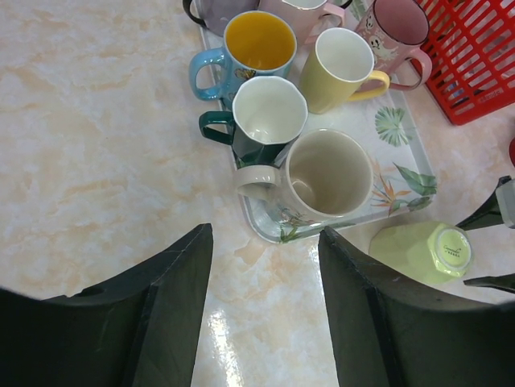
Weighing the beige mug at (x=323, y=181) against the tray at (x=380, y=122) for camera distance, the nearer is the beige mug.
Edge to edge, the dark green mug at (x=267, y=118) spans 8 centimeters.
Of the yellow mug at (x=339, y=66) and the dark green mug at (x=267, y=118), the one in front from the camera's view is the dark green mug.
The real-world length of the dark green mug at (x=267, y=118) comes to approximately 11 centimeters.
